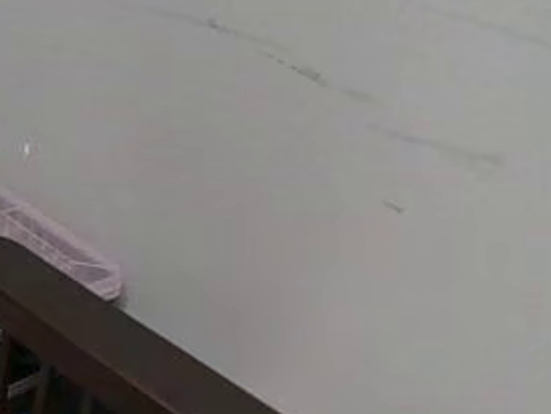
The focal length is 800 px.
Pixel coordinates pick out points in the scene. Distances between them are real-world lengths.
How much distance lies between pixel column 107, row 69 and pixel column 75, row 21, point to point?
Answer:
Approximately 31mm.
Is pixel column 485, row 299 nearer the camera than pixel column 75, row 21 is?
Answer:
Yes.
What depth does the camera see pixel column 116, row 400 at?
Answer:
Approximately 276mm.
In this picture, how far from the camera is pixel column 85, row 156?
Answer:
Approximately 417mm.
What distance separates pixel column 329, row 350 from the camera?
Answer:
Approximately 357mm.
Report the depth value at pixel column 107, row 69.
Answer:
Approximately 396mm.
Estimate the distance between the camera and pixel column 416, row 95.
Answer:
Approximately 314mm.
